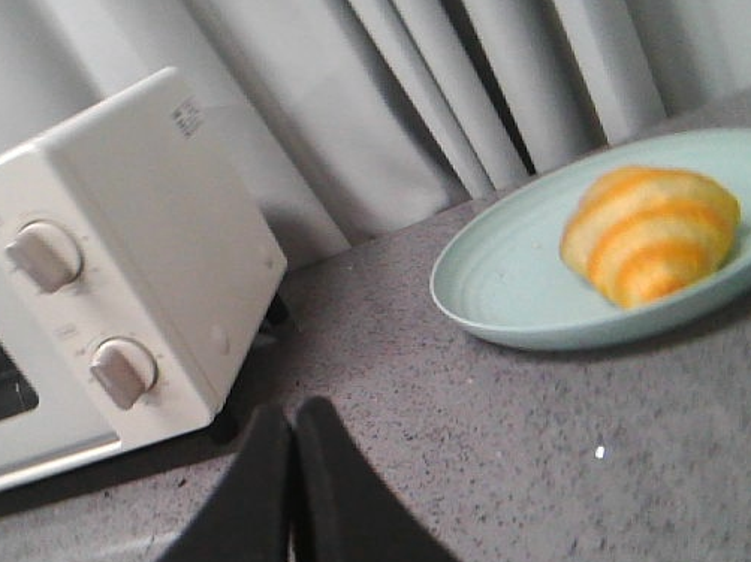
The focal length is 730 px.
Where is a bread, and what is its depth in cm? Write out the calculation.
Position in the image: (651, 236)
Endpoints: (600, 294), (700, 173)
Size in the image = √((700 - 600)² + (294 - 173)²) = 157 px
Physical size ≈ 7.3 cm
Depth = focal length × physical size / size in the image = 730 × 7.3 / 157 = 33.9 cm
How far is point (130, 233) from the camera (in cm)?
38.9
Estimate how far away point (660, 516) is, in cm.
25.1
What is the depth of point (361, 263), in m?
0.596
